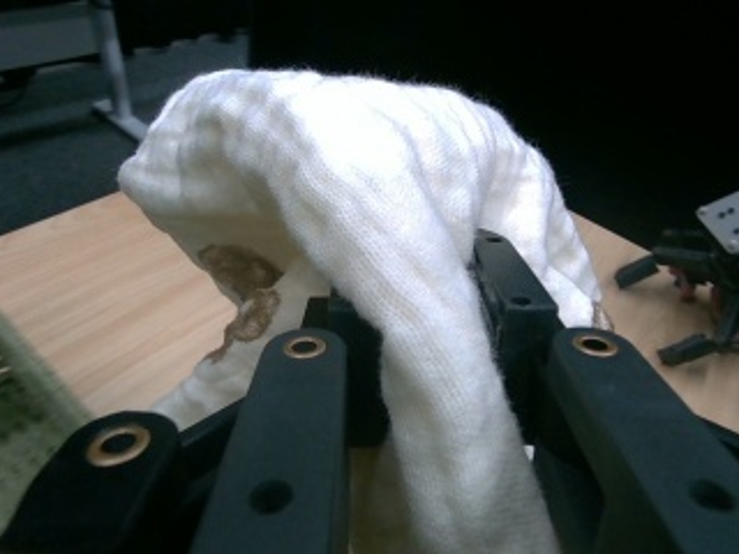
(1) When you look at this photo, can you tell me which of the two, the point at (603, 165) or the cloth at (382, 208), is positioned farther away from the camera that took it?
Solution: the point at (603, 165)
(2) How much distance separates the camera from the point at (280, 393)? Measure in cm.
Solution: around 6.6 cm
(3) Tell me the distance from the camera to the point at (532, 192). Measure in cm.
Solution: around 14.1 cm
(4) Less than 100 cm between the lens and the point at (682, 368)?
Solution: yes
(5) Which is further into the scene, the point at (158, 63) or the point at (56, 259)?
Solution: the point at (158, 63)
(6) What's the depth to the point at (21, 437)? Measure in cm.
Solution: around 30.7 cm
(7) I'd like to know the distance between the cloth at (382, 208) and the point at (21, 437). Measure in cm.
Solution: around 32.7 cm
